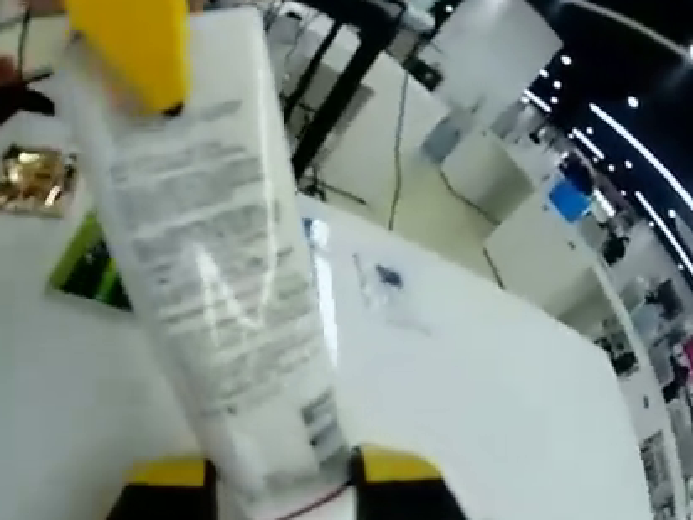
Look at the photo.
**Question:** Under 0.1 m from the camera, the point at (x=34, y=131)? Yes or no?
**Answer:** no

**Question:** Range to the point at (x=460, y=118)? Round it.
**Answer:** The point at (x=460, y=118) sits 3.7 m from the camera.

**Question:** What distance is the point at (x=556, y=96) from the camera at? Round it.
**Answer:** Along the camera's viewing axis, the point at (x=556, y=96) is 4.3 m out.

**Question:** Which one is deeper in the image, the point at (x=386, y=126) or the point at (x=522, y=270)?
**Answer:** Of the point at (x=522, y=270) and the point at (x=386, y=126), the one sitting further away is the point at (x=522, y=270).

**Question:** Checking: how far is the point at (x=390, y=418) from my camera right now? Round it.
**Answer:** The distance from the camera to the point at (x=390, y=418) is 0.2 m.

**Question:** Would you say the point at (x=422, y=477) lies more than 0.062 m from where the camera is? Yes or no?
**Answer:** yes

